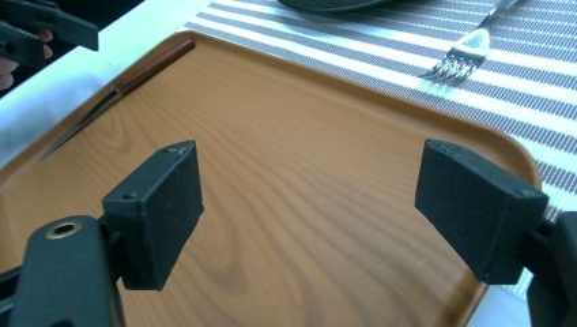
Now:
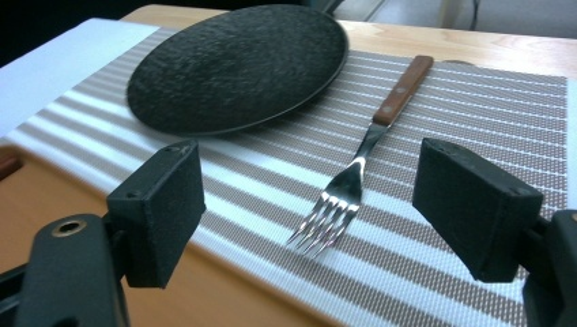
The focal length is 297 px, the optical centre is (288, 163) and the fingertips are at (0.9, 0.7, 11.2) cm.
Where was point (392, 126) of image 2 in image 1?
[518, 2]
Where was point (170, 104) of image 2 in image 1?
out of view
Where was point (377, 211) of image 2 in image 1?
[504, 64]
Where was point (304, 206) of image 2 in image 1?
[429, 62]
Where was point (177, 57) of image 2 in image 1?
out of view
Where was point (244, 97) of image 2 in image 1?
out of view
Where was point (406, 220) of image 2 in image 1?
[537, 71]
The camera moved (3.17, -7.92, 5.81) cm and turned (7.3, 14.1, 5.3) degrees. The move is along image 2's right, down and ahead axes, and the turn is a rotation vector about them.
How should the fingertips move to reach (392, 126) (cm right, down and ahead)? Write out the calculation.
Match in image 1: (518, 2)
Lens distortion: small
With the camera's turn undone = (518, 2) rotated by (-7.3, -14.1, -5.3) degrees = (399, 51)
Parallax in y = 51 - 126 = -75 px
Pixels from centre = 51 - 163 = -112 px
Depth = (focal length * move down - pixels from centre * move ahead) / parallax = (297 * (-7.92) - (-112) * 5.81) / (-75) = (-2352.24 - (-650.72)) / (-75) = -1701.52 / (-75) = 22.7 cm
Right of the camera = (x - centre x) * depth / focal length = (392 - 288) * 22.7 / 297 = 7.9 cm
Down from the camera = (y - centre y) * depth / focal length = (126 - 163) * 22.7 / 297 = -2.8 cm
Offset = (right, down, depth) - fingertips = (7.9, -2.8, 22.7) - (0.9, 0.7, 11.2) = (7.0, -3.5, 11.5) cm
Between the fingers? no
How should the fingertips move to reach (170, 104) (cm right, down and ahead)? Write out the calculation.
Match in image 1: out of view, so can't triangulate
Depth by eye: about 26.2 cm
Right of the camera = (x - centre x) * depth / focal length = (170 - 288) * 26.2 / 297 = -10.4 cm
Down from the camera = (y - centre y) * depth / focal length = (104 - 163) * 26.2 / 297 = -5.2 cm
Offset = (right, down, depth) - fingertips = (-10.4, -5.2, 26.2) - (0.9, 0.7, 11.2) = (-11.3, -5.9, 15.0) cm
Between the fingers? no
